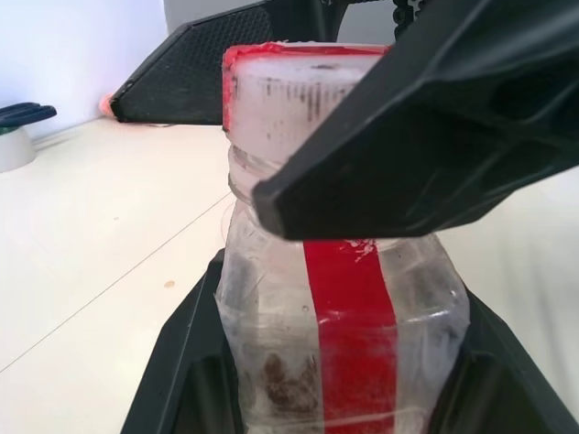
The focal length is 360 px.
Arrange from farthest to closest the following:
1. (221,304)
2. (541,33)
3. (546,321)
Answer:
(546,321) > (221,304) > (541,33)

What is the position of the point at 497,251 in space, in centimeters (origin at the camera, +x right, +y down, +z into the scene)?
(17.1, 2.8, 29.7)

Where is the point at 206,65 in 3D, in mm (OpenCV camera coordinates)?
(-19, -34, 82)

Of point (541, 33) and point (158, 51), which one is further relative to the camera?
point (158, 51)

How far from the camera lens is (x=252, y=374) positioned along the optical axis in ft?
0.200

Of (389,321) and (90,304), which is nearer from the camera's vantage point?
(389,321)

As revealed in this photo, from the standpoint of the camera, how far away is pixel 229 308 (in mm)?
64

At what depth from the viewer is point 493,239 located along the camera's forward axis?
310 millimetres

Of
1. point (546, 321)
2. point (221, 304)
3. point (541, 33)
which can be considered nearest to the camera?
point (541, 33)

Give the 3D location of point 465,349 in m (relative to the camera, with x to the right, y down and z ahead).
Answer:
(0.029, 0.022, 0.059)

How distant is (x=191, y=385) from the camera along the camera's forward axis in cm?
5.6

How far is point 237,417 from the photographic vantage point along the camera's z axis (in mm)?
64

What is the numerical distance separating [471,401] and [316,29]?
9.4cm

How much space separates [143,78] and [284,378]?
0.068m

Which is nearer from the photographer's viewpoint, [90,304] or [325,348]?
[325,348]

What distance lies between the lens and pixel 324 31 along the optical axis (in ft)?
0.331

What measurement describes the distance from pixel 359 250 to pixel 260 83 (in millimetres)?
33

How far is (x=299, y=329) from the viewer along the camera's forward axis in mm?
58

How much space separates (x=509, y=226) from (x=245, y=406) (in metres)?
0.336

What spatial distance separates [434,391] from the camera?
62mm

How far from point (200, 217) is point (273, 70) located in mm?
315

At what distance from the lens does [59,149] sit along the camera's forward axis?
1.812 ft
